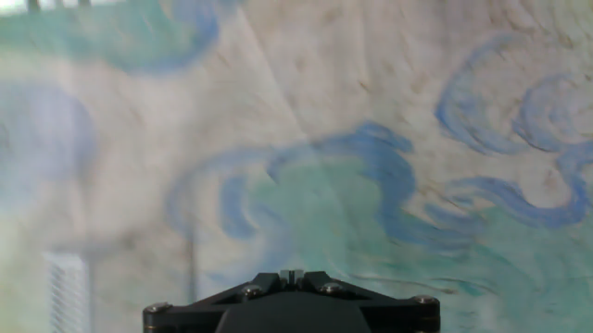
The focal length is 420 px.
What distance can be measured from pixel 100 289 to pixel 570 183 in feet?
1.17

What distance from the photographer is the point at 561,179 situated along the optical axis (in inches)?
12.34

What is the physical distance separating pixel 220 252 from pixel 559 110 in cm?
27.6

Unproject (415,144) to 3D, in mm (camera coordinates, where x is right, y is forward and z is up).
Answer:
(87, 315, 14)

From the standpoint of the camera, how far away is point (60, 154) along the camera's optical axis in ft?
1.03

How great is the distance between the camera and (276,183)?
31.4cm

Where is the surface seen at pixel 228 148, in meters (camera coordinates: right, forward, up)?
(-0.054, 0.316, 0.011)

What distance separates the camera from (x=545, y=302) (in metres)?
0.31

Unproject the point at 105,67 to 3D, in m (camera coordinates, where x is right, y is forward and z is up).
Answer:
(-0.148, 0.320, 0.073)

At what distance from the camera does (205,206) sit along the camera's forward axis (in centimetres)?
31.3

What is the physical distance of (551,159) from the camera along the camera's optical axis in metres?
0.32

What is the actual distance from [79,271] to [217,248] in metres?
0.10

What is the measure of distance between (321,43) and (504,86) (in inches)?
5.62

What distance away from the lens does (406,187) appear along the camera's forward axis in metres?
0.31

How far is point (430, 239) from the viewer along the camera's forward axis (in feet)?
1.02

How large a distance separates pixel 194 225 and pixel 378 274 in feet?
0.47

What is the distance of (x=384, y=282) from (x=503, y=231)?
0.10 meters

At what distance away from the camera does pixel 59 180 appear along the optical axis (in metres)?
0.31
